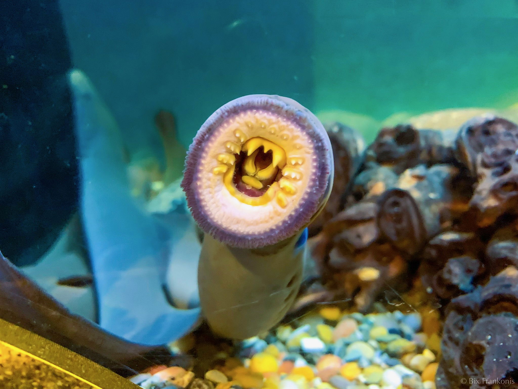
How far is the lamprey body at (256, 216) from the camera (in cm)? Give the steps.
Edges: (287, 97), (212, 330)
True span ≈ 7.8 cm
Span in pixels = √((287 − 212)² + (330 − 97)²) = 245 px
Focal length ≈ 410 px
Depth = focal length × true span ÷ span in pixels = 410 × 7.8 ÷ 245 = 13.1 cm
